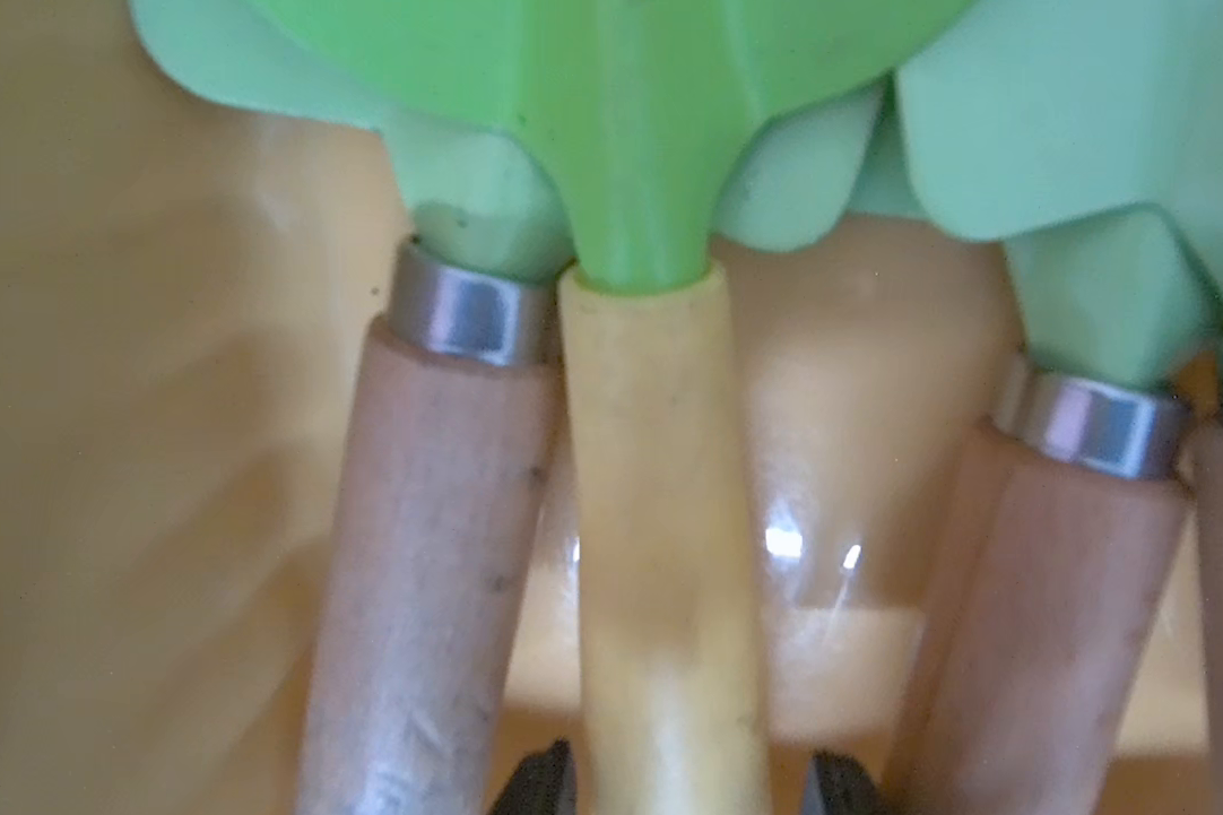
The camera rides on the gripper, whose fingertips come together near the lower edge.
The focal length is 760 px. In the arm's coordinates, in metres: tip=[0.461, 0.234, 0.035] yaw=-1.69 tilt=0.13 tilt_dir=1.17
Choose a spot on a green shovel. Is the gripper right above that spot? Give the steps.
Green shovel: pixel (658, 490)
Spot straight below the gripper: (688, 784)
Gap right in the picture ~ -0.003 m
Gap up in the picture ~ 0.043 m
Picture right, in the arm's axes = (cos(yaw), sin(yaw)) = (cos(-1.69), sin(-1.69)) = (-0.119, -0.993)
Picture up, in the arm's axes = (-sin(yaw), cos(yaw)) = (0.993, -0.119)
Move = gap right * picture right + gap up * picture up = -0.003 * (-0.119, -0.993) + 0.043 * (0.993, -0.119) = (0.043, -0.002) m
Goal = tip + move = (0.461, 0.234) + (0.043, -0.002) = (0.504, 0.232) m
Length of the move = sqrt(0.043**2 + (-0.002)**2) = 0.043 m
Lined up (within 0.02 m)? 0.043 >= 0.02, so no
